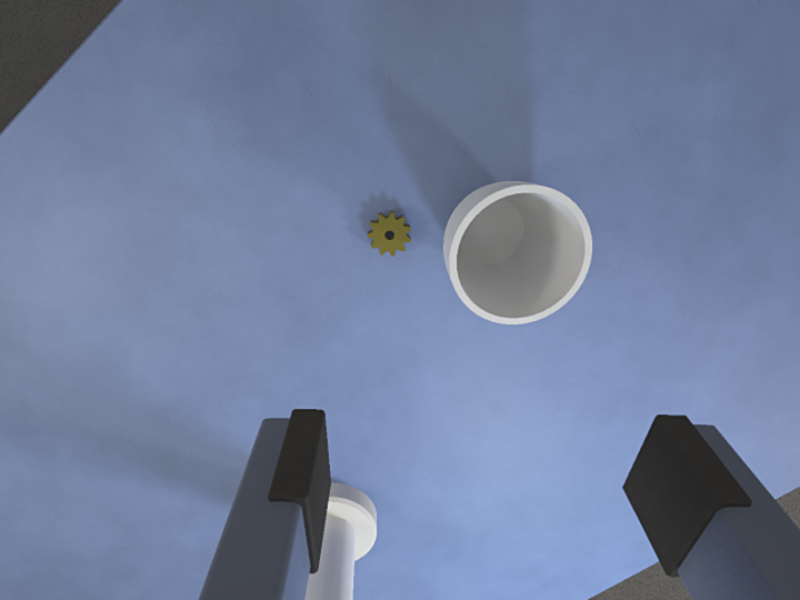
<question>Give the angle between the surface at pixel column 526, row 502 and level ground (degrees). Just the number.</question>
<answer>0</answer>
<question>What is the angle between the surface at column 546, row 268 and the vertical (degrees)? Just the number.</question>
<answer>9</answer>
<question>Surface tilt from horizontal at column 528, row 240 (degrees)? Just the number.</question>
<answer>66</answer>
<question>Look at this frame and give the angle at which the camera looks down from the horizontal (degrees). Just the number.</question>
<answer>69</answer>
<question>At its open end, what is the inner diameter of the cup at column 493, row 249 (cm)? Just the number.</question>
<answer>7.6</answer>
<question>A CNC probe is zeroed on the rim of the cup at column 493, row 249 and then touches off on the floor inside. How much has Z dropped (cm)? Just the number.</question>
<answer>7.3</answer>
